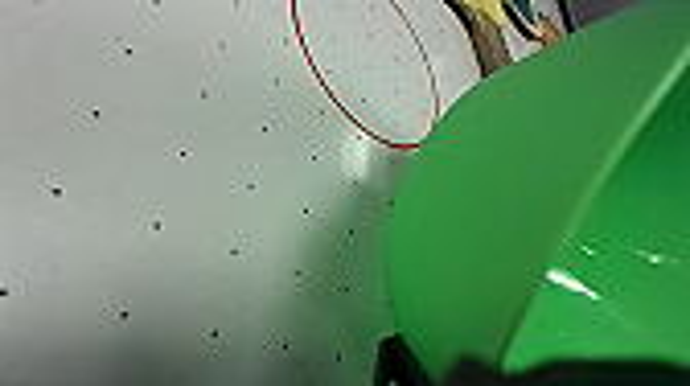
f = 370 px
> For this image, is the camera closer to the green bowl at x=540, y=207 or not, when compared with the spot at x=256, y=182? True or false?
true
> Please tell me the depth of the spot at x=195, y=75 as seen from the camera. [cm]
13.6 centimeters
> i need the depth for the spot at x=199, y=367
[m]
0.110 meters
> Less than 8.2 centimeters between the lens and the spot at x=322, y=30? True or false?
false
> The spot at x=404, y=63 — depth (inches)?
9.6 inches
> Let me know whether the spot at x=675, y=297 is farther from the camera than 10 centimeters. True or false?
true
